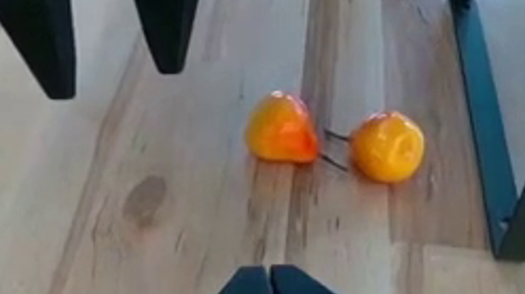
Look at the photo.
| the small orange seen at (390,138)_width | 3.1 cm |
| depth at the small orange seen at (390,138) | 30.4 cm |
